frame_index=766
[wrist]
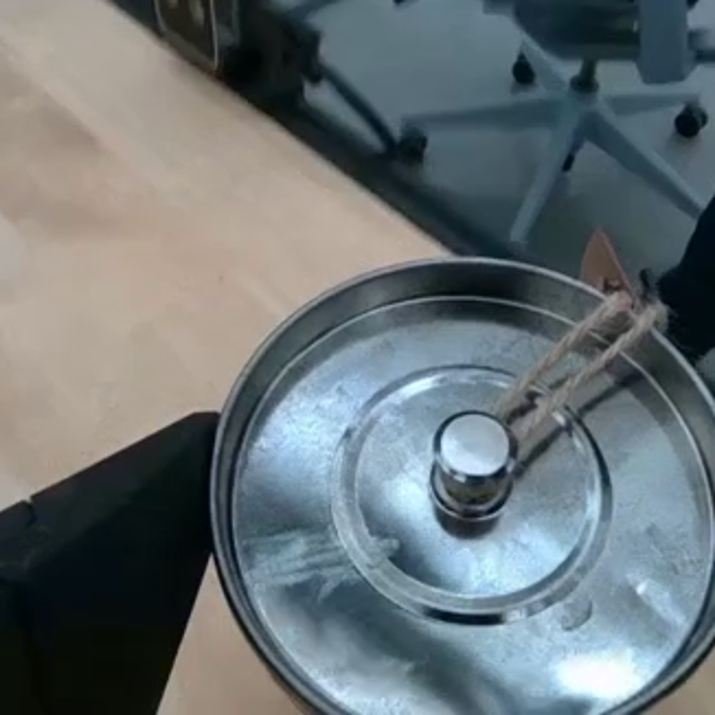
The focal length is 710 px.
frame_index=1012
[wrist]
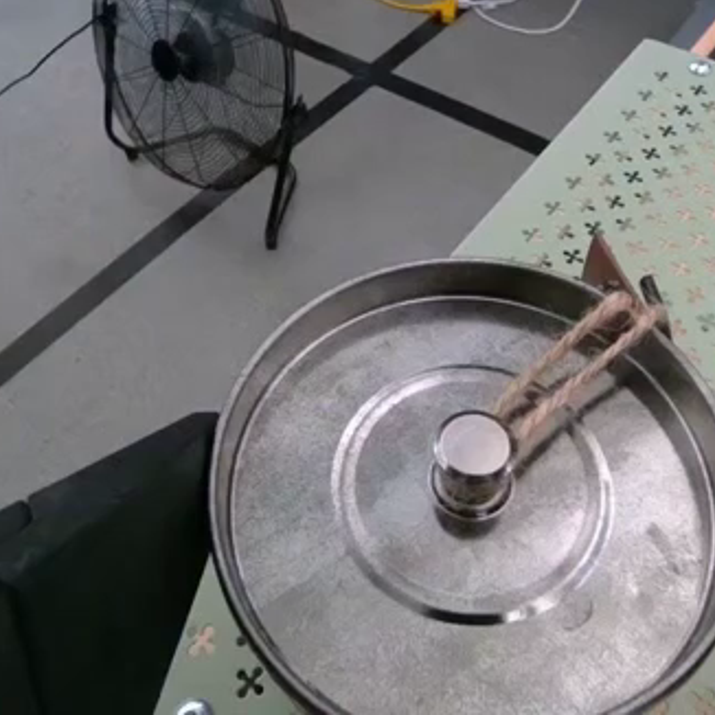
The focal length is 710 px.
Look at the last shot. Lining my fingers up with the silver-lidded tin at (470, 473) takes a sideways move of 2 millimetres to the left.
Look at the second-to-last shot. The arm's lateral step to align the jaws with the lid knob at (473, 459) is 2 millimetres to the left.
